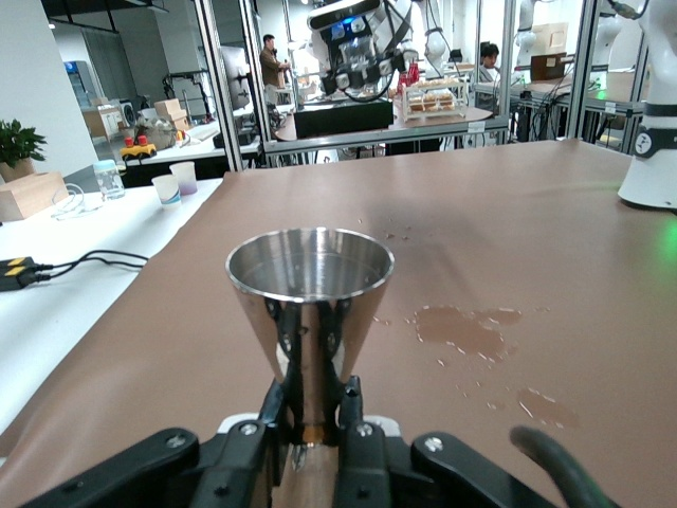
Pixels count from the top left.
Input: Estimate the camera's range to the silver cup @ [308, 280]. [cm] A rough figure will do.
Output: 14 cm.
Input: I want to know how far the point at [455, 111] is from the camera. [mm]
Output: 2150 mm.
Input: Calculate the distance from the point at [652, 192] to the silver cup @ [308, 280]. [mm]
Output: 877 mm.
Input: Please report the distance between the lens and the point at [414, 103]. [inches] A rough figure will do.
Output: 85 in.
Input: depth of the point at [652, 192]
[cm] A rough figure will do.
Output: 77 cm.
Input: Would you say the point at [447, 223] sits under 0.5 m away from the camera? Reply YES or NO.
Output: NO.
